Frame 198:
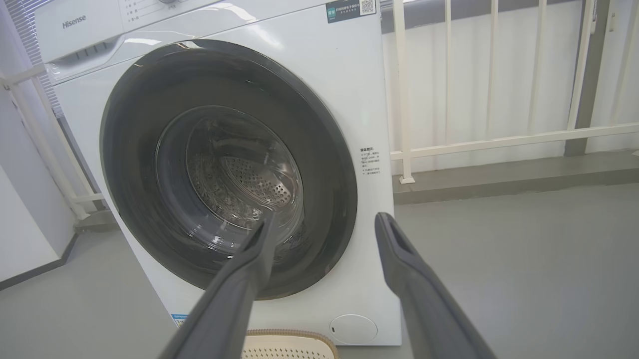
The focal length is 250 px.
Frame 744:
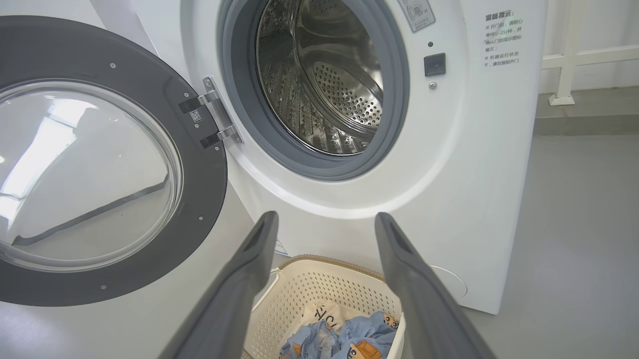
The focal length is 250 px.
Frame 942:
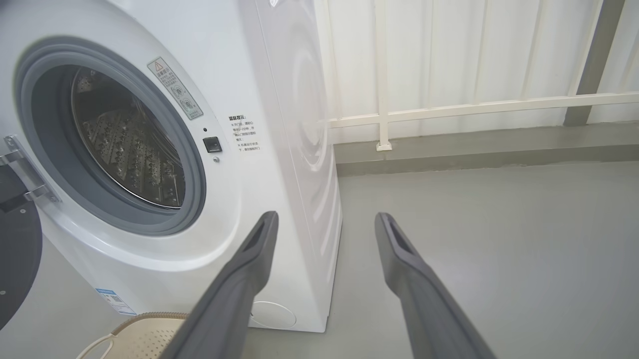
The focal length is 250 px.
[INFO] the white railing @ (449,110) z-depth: 1.089 metres
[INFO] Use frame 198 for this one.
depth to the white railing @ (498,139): 1.190 metres
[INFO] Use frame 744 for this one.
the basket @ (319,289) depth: 0.584 metres
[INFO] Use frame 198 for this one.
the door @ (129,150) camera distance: 0.435 metres
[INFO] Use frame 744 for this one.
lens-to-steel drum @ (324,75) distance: 0.714 metres
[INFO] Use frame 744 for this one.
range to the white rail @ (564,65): 0.814 metres
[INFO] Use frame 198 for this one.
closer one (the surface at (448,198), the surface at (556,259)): The surface at (556,259)
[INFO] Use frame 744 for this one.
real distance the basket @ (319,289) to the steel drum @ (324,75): 0.590 metres
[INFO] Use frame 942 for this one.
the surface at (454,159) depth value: 1.056 metres
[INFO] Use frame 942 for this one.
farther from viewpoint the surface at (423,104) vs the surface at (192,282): The surface at (423,104)
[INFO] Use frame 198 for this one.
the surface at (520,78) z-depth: 1.092 metres
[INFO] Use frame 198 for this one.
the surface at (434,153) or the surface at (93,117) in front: The surface at (93,117)
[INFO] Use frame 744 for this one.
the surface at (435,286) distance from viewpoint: 0.069 metres
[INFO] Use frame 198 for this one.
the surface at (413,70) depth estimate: 1.174 metres
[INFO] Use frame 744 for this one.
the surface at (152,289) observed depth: 0.808 metres
